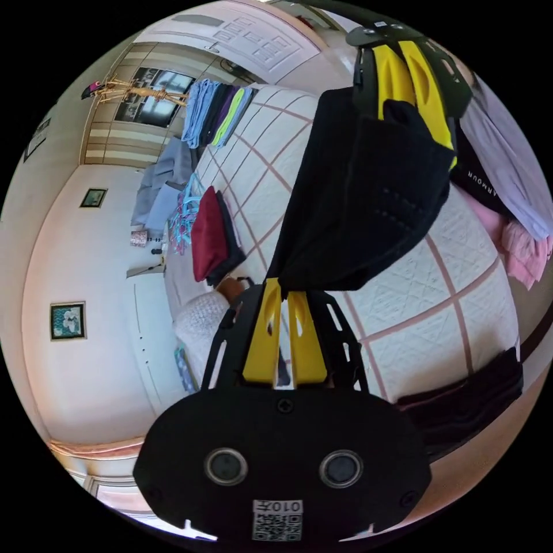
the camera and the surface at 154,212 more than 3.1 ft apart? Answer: Yep.
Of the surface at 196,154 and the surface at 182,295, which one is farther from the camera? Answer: The surface at 196,154.
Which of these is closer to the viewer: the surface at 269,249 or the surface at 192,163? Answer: The surface at 269,249.
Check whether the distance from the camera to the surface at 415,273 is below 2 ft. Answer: Yep.
